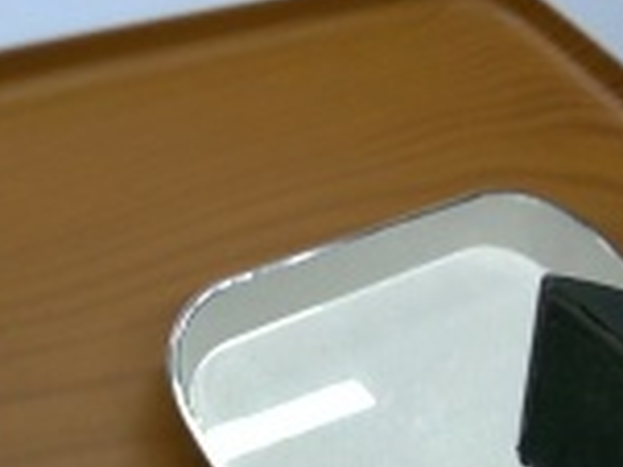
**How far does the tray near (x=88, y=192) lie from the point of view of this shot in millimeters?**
about 262 millimeters

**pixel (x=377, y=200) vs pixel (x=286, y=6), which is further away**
pixel (x=286, y=6)

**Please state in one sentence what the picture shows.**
The picture shows a shallow white dish with rounded corners resting on a brown wood-grain tray, with a dark gripper finger at the lower right.

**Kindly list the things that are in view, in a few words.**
Brown wood-grain tray, white dish, dark gripper finger

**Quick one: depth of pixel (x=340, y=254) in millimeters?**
about 261 millimeters

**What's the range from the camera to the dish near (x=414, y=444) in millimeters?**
about 240 millimeters

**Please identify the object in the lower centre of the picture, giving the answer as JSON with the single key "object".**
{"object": "shallow white dish with rounded corners"}

